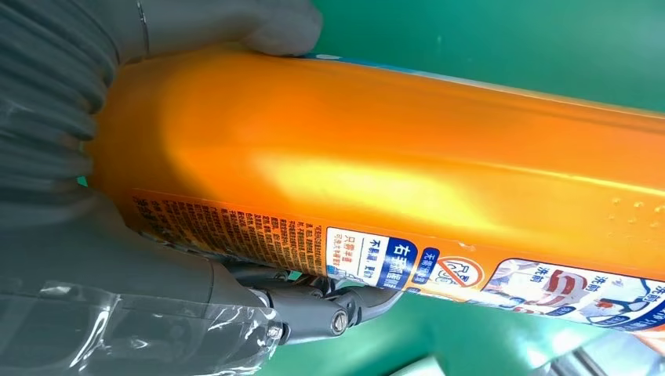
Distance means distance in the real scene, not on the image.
Query: how far away is the spot at pixel <426, 348> from the spot at pixel <551, 62>
Result: 31.4 cm
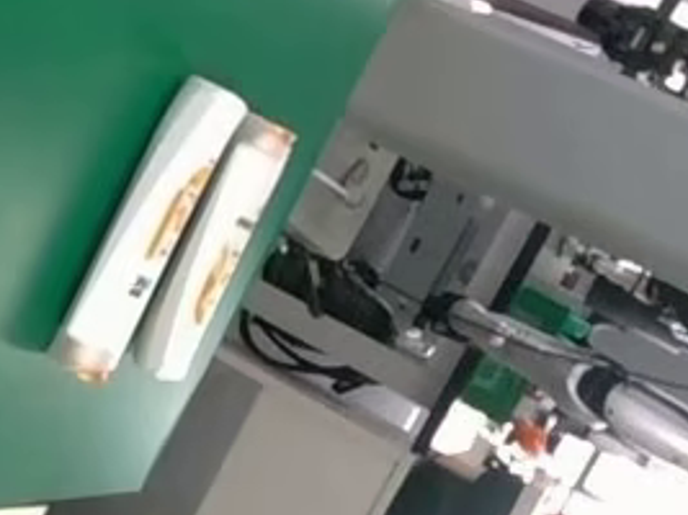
Query: how far away is the spot at pixel <599, 377> from the spot at pixel <632, 119>
Result: 49.7 cm
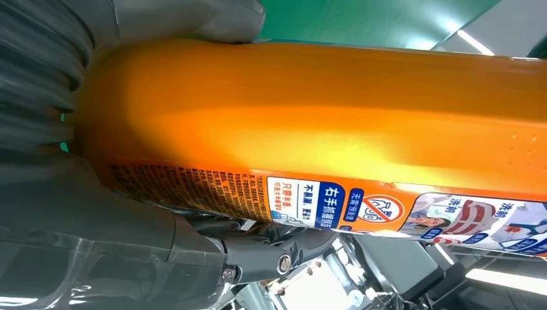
Query: how far away is the spot at pixel <311, 34> from the spot at pixel <286, 16>
Result: 7.6 cm
